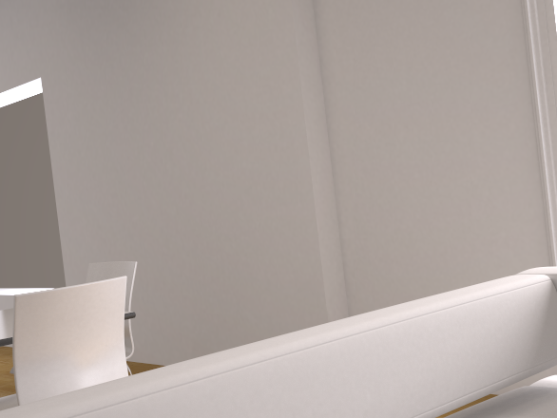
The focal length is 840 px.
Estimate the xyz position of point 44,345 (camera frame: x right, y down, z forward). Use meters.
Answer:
(-0.88, 0.51, 3.20)

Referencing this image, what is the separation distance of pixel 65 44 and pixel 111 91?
806mm

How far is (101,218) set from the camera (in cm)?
690

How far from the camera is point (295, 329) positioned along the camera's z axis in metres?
5.29

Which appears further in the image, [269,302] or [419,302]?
[269,302]

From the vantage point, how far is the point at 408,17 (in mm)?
4629

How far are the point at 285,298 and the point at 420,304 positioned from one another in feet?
10.6

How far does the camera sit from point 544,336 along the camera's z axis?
236 centimetres

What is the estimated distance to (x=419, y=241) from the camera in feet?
15.5

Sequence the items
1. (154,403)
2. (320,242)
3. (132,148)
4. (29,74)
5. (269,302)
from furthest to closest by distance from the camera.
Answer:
(29,74) → (132,148) → (269,302) → (320,242) → (154,403)

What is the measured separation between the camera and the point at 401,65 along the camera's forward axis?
15.4 feet

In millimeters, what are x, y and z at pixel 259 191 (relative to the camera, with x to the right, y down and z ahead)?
(-118, -113, 5412)

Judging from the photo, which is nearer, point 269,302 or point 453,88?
point 453,88

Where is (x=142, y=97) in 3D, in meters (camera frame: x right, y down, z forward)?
(-1.01, -0.83, 6.30)

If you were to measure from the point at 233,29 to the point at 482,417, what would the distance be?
3.74 m

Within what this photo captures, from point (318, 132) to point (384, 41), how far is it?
2.28 ft

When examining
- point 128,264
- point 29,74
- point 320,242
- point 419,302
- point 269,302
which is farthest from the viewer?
point 29,74

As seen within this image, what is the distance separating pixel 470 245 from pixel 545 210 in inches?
19.6

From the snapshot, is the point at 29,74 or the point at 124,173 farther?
the point at 29,74

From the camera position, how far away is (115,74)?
6.54 meters

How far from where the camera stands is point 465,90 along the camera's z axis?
440cm

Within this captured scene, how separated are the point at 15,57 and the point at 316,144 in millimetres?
3856

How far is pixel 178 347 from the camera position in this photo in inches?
246
